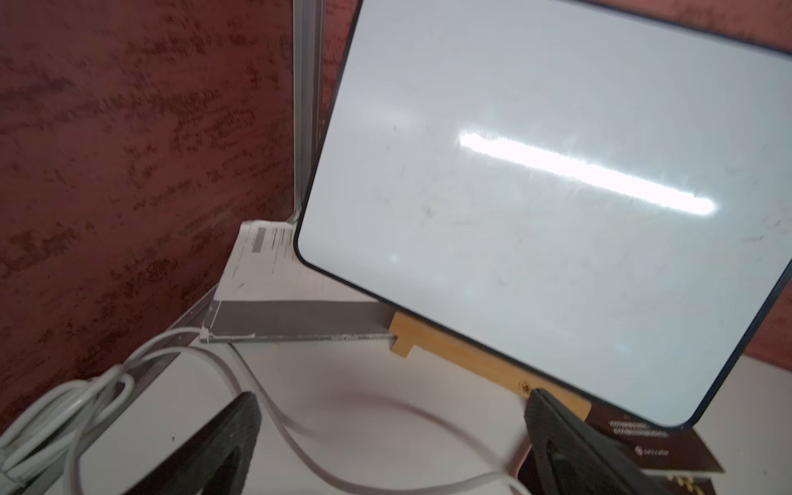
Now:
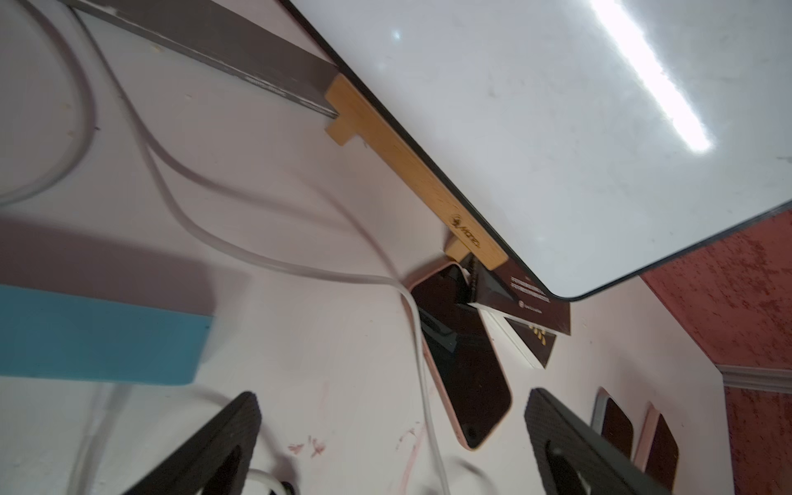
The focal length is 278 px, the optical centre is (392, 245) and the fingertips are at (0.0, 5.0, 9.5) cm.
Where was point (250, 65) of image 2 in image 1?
[332, 329]
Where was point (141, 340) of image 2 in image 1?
out of view
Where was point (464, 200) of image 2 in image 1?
[524, 366]
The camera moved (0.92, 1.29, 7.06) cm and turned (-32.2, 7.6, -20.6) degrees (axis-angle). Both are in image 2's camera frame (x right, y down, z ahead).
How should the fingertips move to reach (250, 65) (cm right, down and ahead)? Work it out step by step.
In image 1: (332, 329)
Lens distortion: small, but non-square pixels can throw off triangulation
Depth by eye ≈ 21.5 cm
Right of the camera ≈ -11.0 cm
Down from the camera ≈ -13.1 cm
Offset = (right, down, depth) − fingertips = (-11.0, -13.1, 21.5) − (0.0, 5.0, 9.5) = (-11.0, -18.1, 12.0) cm
Would the fingertips close on that exact spot? no
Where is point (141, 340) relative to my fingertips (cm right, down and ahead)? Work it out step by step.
In image 1: out of view, so can't triangulate
Depth by eye ≈ 12.3 cm
Right of the camera ≈ -11.2 cm
Down from the camera ≈ 3.9 cm
Offset = (right, down, depth) − fingertips = (-11.2, 3.9, 12.3) − (0.0, 5.0, 9.5) = (-11.2, -1.1, 2.8) cm
Would the fingertips close on that exact spot? no
